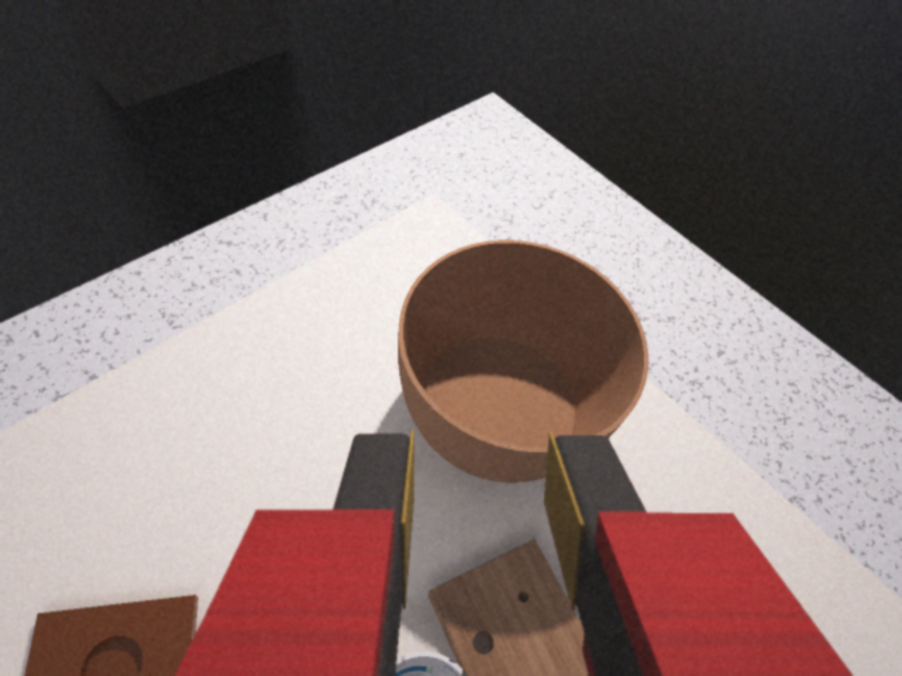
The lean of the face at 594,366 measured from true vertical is 15°.
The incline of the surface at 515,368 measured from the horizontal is 0°.
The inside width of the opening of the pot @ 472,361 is 5.7 inches.
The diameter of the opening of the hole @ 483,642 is 0.5 inches.
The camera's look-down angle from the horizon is 56°.
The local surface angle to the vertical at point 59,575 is 90°.
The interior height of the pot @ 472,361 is 3.5 inches.
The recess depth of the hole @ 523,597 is 0.3 inches.
